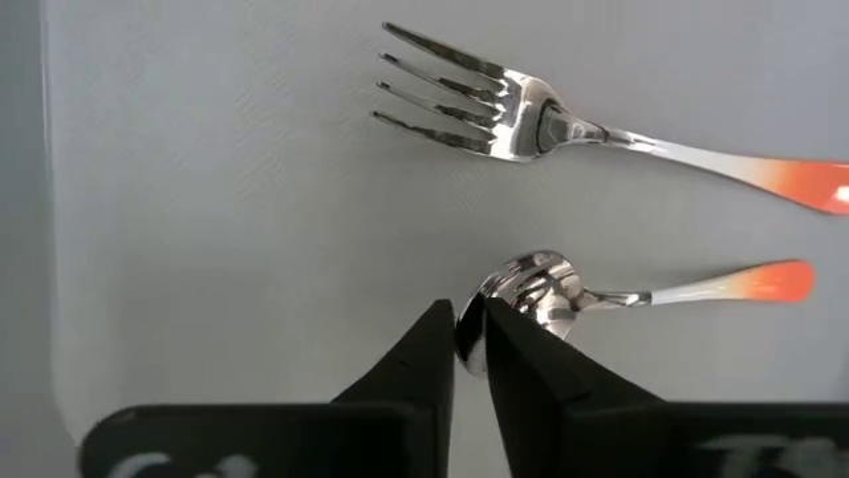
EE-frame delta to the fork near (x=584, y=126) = right by 4 cm, up by 4 cm, forward by 5 cm
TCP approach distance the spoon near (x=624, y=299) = 5 cm
